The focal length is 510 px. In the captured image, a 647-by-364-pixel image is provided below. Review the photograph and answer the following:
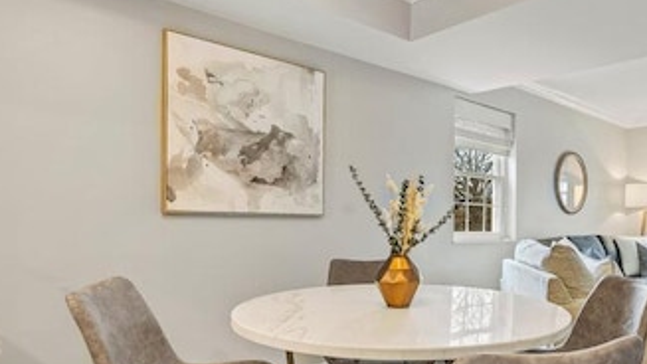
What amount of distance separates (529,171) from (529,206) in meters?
0.35

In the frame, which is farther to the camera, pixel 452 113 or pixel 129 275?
pixel 452 113

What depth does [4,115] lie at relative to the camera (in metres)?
2.51

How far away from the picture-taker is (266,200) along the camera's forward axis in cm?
312

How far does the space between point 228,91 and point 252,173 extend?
17.8 inches

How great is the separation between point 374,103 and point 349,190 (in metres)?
0.66

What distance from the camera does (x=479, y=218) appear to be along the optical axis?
4.41m

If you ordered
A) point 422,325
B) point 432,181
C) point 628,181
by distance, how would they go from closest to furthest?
1. point 422,325
2. point 432,181
3. point 628,181

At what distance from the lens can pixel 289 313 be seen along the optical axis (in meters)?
1.57

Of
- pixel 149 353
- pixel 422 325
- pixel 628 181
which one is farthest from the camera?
pixel 628 181

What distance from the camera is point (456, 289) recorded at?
2.09 meters

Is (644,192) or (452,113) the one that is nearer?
(452,113)

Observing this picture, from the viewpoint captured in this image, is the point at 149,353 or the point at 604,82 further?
the point at 604,82

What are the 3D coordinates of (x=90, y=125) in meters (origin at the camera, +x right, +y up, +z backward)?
(-1.03, 0.24, -2.68)

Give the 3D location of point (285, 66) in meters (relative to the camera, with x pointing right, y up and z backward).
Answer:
(-0.18, 0.67, -3.24)

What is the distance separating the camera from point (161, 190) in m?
2.82

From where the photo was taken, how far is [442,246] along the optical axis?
3986 millimetres

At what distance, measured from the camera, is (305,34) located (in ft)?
10.5

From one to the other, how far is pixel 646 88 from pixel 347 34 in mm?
3353

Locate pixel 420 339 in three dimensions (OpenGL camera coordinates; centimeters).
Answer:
(24, -38, -119)

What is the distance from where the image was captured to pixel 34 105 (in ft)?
8.41

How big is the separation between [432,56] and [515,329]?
248 cm

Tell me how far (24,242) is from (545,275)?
2.63 meters
